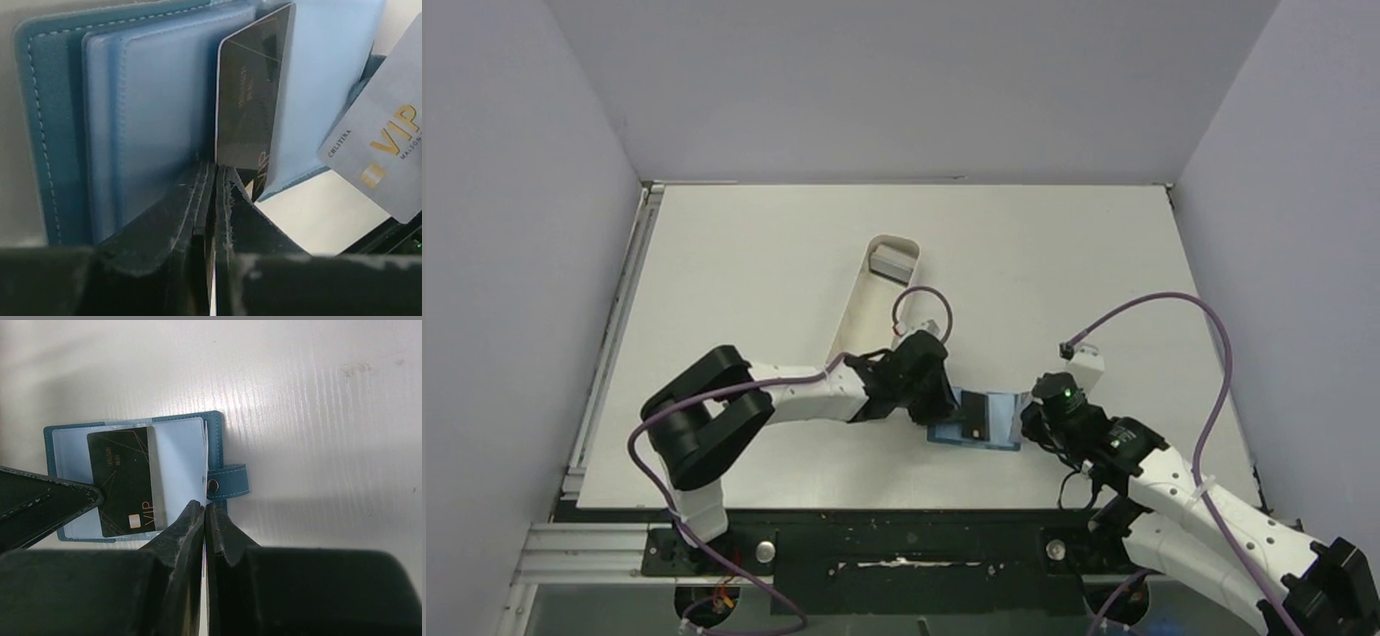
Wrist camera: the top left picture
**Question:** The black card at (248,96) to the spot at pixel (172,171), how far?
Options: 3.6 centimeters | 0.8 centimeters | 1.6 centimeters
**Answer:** 3.6 centimeters

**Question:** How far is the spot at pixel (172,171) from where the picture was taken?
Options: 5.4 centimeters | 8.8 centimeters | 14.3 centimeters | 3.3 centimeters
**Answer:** 14.3 centimeters

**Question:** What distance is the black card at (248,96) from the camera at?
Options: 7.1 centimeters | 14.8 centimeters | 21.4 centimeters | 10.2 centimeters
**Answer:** 14.8 centimeters

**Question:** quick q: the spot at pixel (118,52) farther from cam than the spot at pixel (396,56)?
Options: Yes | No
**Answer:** No

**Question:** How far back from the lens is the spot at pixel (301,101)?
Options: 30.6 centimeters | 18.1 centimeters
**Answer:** 18.1 centimeters

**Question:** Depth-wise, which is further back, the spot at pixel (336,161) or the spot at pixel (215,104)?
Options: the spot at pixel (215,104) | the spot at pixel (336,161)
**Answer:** the spot at pixel (336,161)

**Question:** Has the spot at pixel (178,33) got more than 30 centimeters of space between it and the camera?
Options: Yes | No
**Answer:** No

